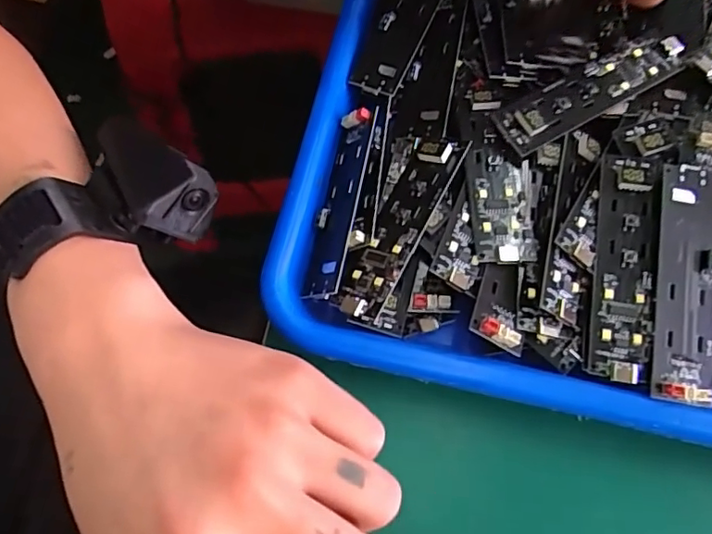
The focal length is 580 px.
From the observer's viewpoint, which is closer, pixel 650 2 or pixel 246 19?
pixel 650 2

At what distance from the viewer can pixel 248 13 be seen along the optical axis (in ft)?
2.000

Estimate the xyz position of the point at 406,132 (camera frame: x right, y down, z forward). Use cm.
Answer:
(2.4, -6.4, 27.7)

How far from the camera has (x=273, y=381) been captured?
19.8cm

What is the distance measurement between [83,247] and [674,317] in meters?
0.229

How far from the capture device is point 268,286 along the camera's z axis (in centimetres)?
23.9

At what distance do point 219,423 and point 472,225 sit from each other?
132mm

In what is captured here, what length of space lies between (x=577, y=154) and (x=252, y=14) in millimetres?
463

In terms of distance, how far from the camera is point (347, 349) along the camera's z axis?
235 mm

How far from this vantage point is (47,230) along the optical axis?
21.3cm

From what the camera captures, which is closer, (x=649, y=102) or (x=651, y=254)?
(x=651, y=254)

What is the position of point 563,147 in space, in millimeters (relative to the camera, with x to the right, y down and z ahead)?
(90, -53, 262)

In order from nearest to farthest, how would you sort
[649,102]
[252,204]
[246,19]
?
1. [649,102]
2. [246,19]
3. [252,204]

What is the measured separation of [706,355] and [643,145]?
8.9 cm

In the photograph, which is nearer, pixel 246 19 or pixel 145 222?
pixel 145 222

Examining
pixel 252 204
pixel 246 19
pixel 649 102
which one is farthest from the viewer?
pixel 252 204

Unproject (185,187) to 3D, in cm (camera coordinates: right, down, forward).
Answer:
(-6.6, -3.1, 22.0)

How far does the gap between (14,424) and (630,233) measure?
32.5 centimetres

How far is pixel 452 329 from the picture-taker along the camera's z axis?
0.258 meters

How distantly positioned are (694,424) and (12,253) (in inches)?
10.36

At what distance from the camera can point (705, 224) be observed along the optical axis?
0.242 meters

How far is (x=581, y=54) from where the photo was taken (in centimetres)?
27.7

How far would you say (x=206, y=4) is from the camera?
0.606 m
